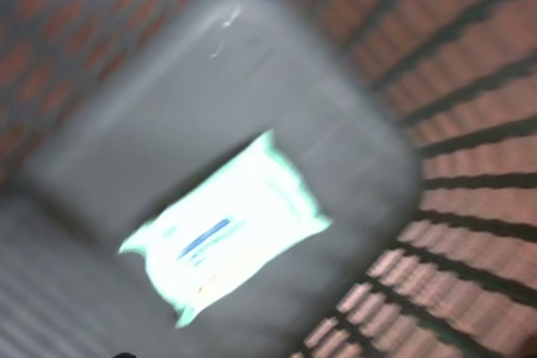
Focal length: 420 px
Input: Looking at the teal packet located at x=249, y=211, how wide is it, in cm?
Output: 7.8 cm
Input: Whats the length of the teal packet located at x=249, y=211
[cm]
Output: 13.8 cm
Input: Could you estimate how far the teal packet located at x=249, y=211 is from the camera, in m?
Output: 0.324 m
